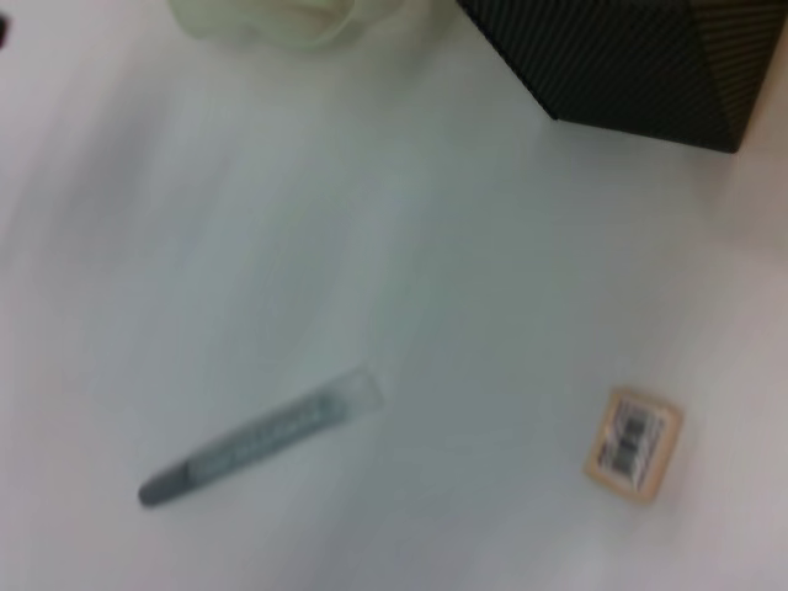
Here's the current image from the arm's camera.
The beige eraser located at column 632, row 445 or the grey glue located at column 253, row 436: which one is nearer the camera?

The closer one is the beige eraser.

